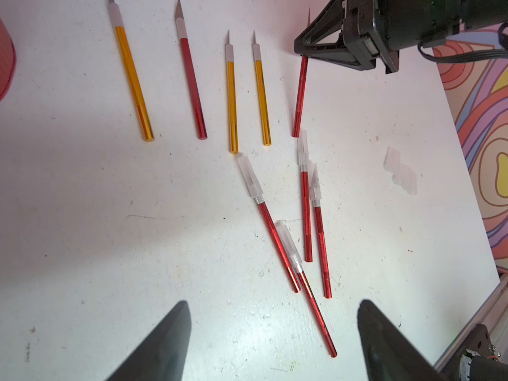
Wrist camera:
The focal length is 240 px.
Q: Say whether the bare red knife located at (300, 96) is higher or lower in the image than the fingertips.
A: higher
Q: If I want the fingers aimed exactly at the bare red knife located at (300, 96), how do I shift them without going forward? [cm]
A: 3.3 centimeters to the right; 3.8 centimeters up
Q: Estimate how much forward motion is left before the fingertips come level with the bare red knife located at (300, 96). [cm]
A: 24.8 centimeters
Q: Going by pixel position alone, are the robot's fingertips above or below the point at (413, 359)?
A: above
